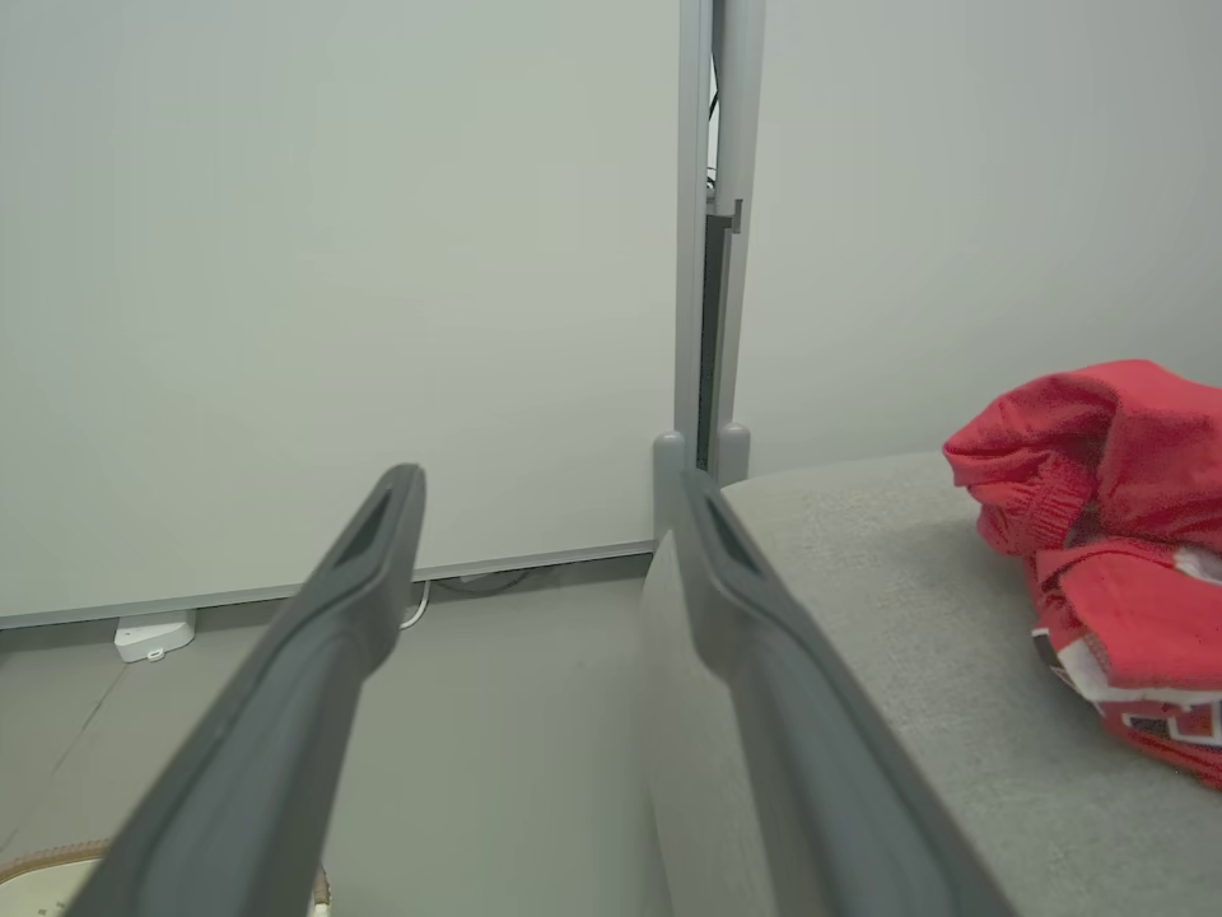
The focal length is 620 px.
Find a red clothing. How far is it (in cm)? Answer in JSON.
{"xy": [1169, 573], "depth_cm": 21.7}
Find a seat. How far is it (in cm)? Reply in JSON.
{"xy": [889, 611], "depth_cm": 31.8}
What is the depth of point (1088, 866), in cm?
20.3
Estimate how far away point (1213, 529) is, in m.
0.22
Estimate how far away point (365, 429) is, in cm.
71.1
